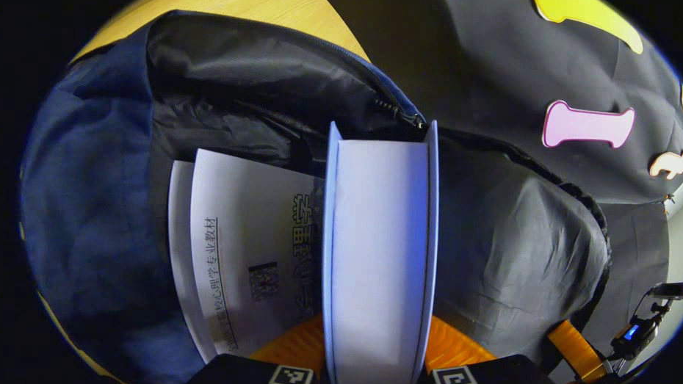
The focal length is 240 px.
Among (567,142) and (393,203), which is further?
(567,142)

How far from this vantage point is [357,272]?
0.082 metres

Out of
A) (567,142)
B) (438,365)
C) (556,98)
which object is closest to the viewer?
(438,365)

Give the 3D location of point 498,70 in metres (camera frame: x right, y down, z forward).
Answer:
(0.255, -0.253, 0.283)

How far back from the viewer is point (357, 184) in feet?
0.287

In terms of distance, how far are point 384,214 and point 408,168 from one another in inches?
0.89

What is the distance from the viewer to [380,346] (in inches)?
2.92

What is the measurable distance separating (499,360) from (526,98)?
0.469 meters

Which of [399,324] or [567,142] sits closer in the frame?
[399,324]

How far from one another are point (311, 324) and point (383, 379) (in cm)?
5.0

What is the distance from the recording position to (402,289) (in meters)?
0.078

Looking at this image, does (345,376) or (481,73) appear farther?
(481,73)

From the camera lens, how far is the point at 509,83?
292mm

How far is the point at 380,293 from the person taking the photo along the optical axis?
79 mm

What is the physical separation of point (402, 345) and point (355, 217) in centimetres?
6.4

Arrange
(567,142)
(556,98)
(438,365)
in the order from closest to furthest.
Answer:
(438,365), (556,98), (567,142)

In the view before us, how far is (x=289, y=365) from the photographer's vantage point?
0.066 metres

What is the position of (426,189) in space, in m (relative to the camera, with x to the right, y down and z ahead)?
(0.032, -0.001, 0.084)

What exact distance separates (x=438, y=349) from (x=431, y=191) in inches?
3.17

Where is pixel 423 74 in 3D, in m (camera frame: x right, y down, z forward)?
(0.137, -0.248, 0.356)

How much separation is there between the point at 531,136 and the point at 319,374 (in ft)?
1.827

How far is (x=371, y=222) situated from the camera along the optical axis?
0.084 m

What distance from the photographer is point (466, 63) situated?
0.300 metres
